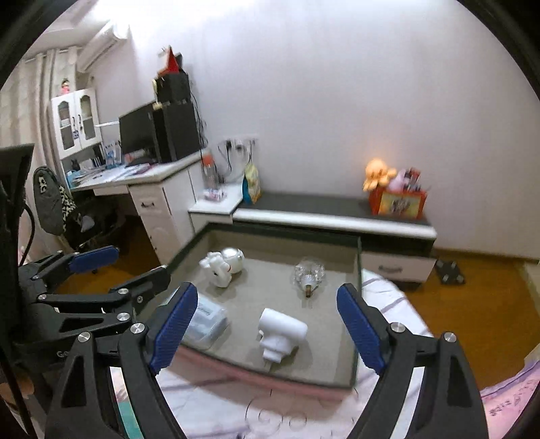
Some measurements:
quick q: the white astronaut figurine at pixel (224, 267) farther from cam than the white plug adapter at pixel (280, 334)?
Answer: yes
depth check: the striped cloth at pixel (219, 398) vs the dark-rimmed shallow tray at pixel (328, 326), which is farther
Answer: The dark-rimmed shallow tray is the more distant one.
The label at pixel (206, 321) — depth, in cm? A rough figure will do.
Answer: Close to 23 cm.
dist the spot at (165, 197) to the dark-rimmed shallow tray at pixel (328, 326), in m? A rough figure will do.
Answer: About 1.03 m apart.
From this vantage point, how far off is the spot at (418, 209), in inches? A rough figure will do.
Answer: I'd estimate 37 in.
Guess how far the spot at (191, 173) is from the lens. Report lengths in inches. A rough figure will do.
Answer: The camera is 47 in from the spot at (191, 173).
